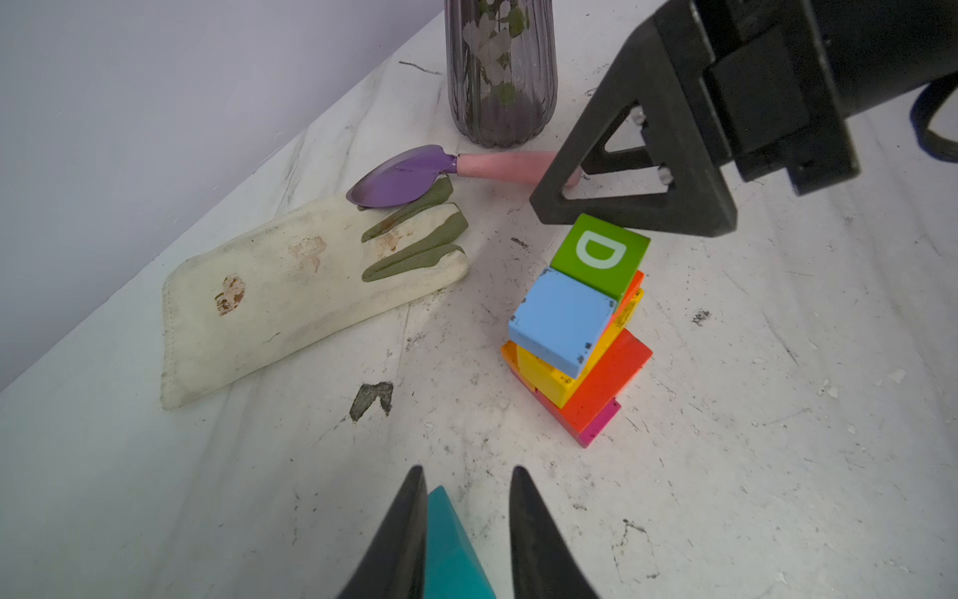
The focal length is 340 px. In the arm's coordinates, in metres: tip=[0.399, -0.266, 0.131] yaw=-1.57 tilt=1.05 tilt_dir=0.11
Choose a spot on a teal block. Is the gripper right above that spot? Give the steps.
Teal block: pixel (450, 554)
Going straight down, the gripper lands at: (504, 509)
Error right in the image: about -0.023 m
Error up in the image: about -0.018 m
Image right, in the arm's axes = (cos(yaw), sin(yaw)) = (cos(-1.57), sin(-1.57)) = (0.001, -1.000)
Image up, in the arm's axes = (-sin(yaw), cos(yaw)) = (1.000, 0.001)
Move = error right * image right + error up * image up = -0.023 * (0.001, -1.000) + (-0.018) * (1.000, 0.001) = (-0.018, 0.023) m
Target = tip + move = (0.399, -0.266) + (-0.018, 0.023) = (0.381, -0.243) m
Distance to move = sqrt((-0.018)^2 + 0.023^2) = 0.029 m
Lined up (within 0.02 m)? 0.029 >= 0.02, so no
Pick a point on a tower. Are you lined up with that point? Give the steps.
Tower: pixel (563, 318)
Going straight down, the gripper lands at: (504, 509)
Error right in the image: about 0.034 m
Error up in the image: about 0.052 m
Image right, in the arm's axes = (cos(yaw), sin(yaw)) = (cos(-1.57), sin(-1.57)) = (0.001, -1.000)
Image up, in the arm's axes = (-sin(yaw), cos(yaw)) = (1.000, 0.001)
Move = error right * image right + error up * image up = 0.034 * (0.001, -1.000) + 0.052 * (1.000, 0.001) = (0.052, -0.034) m
Target = tip + move = (0.399, -0.266) + (0.052, -0.034) = (0.451, -0.300) m
Distance to move = sqrt(0.052^2 + (-0.034)^2) = 0.062 m
Lined up (within 0.02 m)? 0.062 >= 0.02, so no
